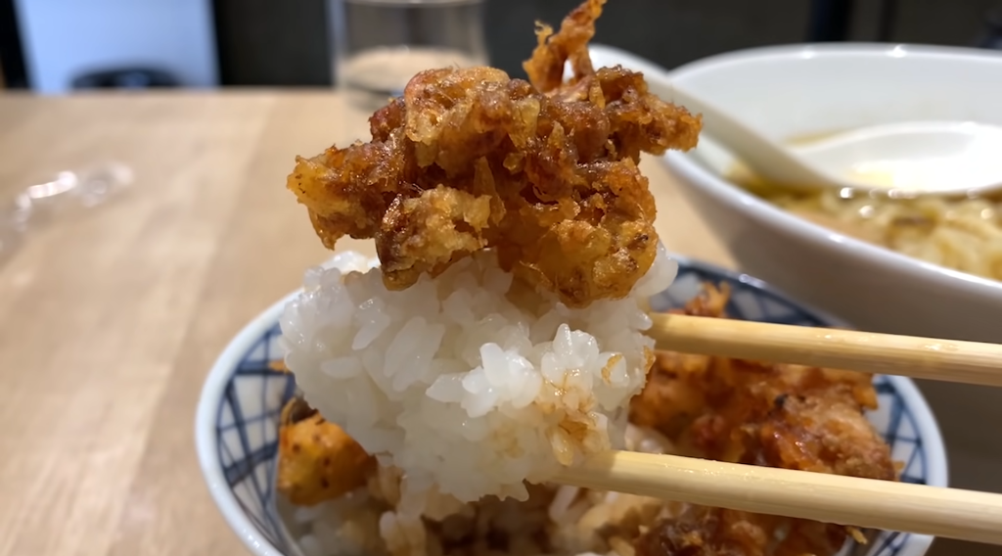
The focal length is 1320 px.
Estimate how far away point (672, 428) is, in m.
0.224
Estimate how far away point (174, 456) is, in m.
0.252
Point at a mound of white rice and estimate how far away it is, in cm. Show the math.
Location: (467, 372)
Opposite edges: (287, 356), (641, 387)
Size in the image = √((641 - 287)² + (387 - 356)²) = 355 px
Physical size ≈ 4.8 cm
Depth = focal length · physical size / size in the image = 1320 · 4.8 / 355 = 17.8 cm
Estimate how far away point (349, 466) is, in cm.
20.9
